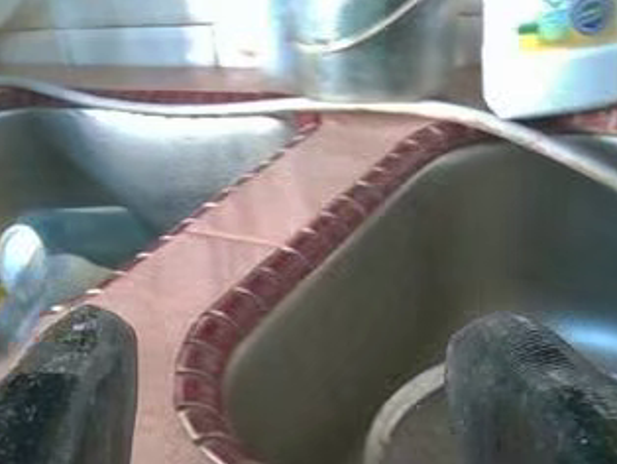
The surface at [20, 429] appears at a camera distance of 67 mm.
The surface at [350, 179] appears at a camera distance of 444 mm.
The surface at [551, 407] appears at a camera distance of 76 mm.
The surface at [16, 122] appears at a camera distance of 738 mm.
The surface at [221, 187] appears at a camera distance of 644 mm.
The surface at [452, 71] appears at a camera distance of 515 mm.
